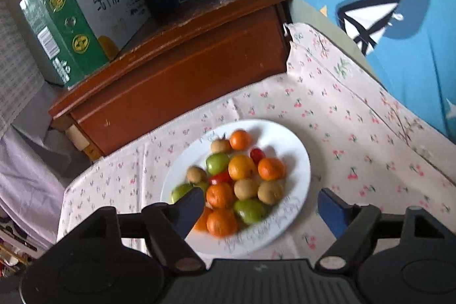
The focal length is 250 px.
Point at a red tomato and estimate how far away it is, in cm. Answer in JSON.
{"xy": [224, 177], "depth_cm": 29.9}
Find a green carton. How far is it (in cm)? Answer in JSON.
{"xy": [86, 9], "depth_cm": 27.5}
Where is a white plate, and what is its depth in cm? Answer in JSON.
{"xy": [277, 141], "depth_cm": 32.7}
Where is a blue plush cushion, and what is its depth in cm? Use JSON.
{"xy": [427, 59], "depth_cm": 14.8}
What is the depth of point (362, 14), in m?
0.201
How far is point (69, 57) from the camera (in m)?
0.299
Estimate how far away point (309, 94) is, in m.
0.385
